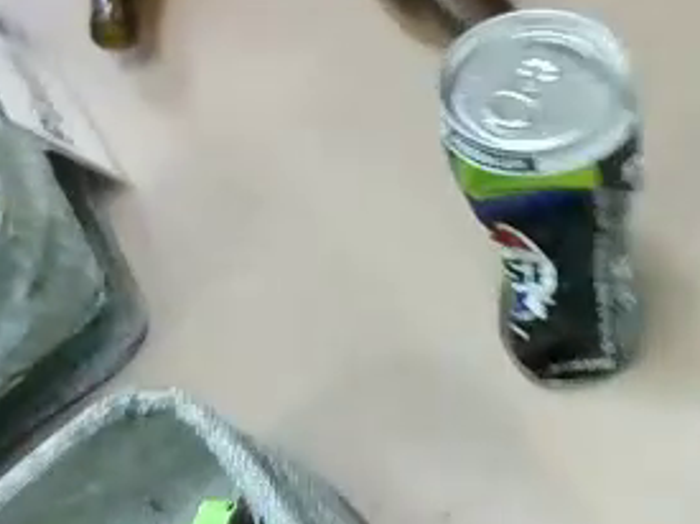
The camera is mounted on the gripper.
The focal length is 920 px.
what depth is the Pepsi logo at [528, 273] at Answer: around 281 mm
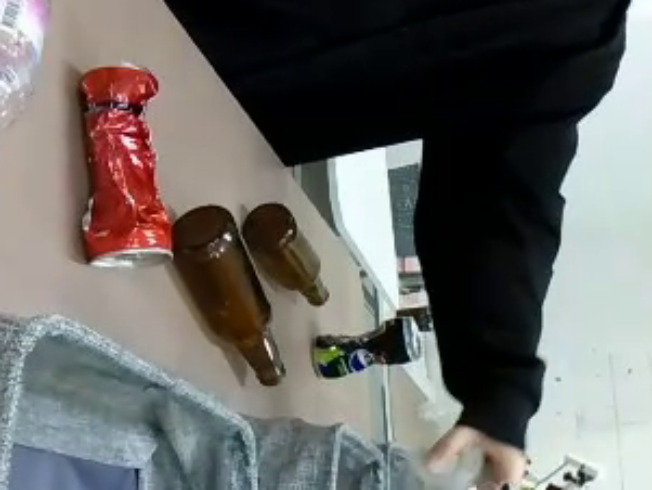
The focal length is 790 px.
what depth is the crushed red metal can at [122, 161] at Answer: around 467 mm
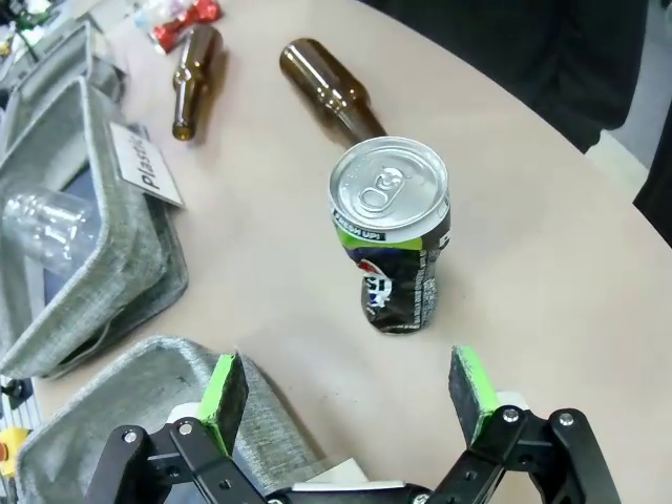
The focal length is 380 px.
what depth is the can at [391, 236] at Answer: around 159 mm
